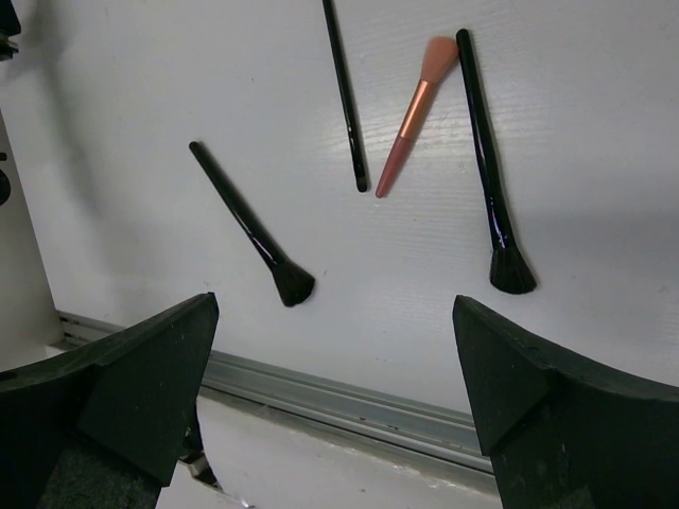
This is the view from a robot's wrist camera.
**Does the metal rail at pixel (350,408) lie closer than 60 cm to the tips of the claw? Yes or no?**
Yes.

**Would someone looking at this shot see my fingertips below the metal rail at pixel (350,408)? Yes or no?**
No.

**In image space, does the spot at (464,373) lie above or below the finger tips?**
Below.

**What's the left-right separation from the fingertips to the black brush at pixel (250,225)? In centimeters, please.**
8.7 cm to the left.

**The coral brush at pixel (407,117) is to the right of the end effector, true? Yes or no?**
Yes.

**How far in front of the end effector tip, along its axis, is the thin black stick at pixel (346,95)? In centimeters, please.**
20.8 cm.

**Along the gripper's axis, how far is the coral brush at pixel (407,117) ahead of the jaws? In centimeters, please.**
17.6 cm.

